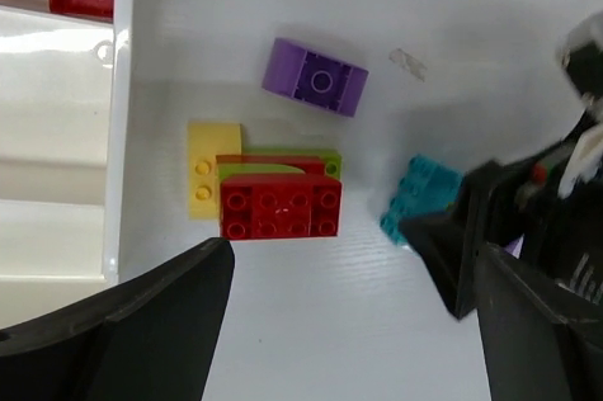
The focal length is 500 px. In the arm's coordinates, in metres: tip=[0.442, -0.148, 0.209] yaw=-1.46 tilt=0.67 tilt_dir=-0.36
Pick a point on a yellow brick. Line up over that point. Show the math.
Yellow brick: pixel (212, 140)
Where the gripper would land: (257, 139)
Offset right in the picture ~ -0.029 m
Offset up in the picture ~ 0.004 m
Picture right, in the arm's axes = (cos(yaw), sin(yaw)) = (cos(-1.46), sin(-1.46)) = (0.111, -0.994)
Picture up, in the arm's axes = (-sin(yaw), cos(yaw)) = (0.994, 0.111)
Move = offset right * picture right + offset up * picture up = -0.029 * (0.111, -0.994) + 0.004 * (0.994, 0.111) = (0.001, 0.029) m
Target = tip + move = (0.442, -0.148) + (0.001, 0.029) = (0.443, -0.119) m
Length of the move = sqrt(0.001**2 + 0.029**2) = 0.029 m
Lined up already (within 0.02 m)? 0.029 >= 0.02, so no
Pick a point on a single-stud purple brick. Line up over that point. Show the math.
Single-stud purple brick: pixel (300, 74)
Where the gripper would land: (257, 139)
Offset right in the picture ~ 0.024 m
Offset up in the picture ~ 0.043 m
Picture right, in the arm's axes = (cos(yaw), sin(yaw)) = (cos(-1.46), sin(-1.46)) = (0.111, -0.994)
Picture up, in the arm's axes = (-sin(yaw), cos(yaw)) = (0.994, 0.111)
Move = offset right * picture right + offset up * picture up = 0.024 * (0.111, -0.994) + 0.043 * (0.994, 0.111) = (0.045, -0.019) m
Target = tip + move = (0.442, -0.148) + (0.045, -0.019) = (0.487, -0.167) m
Length of the move = sqrt(0.045**2 + (-0.019)**2) = 0.049 m
Lined up already (within 0.02 m)? 0.049 >= 0.02, so no
